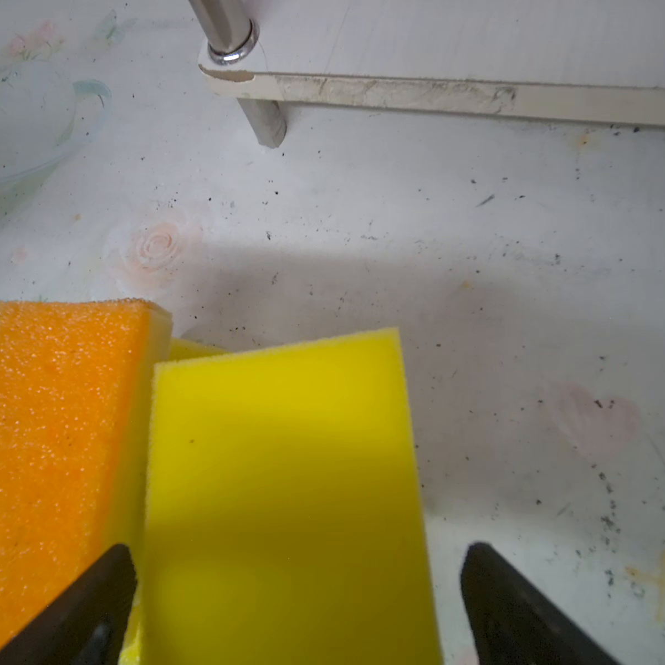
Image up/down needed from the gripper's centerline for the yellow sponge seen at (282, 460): up
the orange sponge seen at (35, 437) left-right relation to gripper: left
